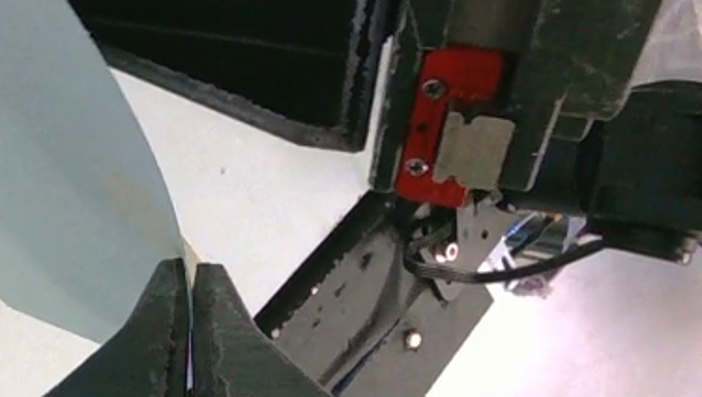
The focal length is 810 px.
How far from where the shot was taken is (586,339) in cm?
63.5

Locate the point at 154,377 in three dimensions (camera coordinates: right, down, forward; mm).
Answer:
(-22, 20, 89)

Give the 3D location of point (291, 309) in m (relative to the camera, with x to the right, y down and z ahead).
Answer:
(-0.033, 0.058, 0.423)

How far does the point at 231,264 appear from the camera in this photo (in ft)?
1.287

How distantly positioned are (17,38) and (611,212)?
383 millimetres

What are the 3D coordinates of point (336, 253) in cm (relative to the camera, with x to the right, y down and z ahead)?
(-1.0, 3.0, 44.2)

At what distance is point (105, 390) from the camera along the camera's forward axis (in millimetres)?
84

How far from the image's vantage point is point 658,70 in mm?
658

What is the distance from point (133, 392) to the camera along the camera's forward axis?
8.5cm

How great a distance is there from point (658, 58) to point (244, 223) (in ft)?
1.315

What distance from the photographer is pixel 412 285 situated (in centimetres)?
48.4

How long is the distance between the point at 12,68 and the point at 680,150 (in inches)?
14.93

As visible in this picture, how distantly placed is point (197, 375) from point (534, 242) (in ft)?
1.579

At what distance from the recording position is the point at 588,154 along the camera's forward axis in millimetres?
461

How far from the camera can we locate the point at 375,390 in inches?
18.55

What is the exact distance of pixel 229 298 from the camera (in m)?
0.122
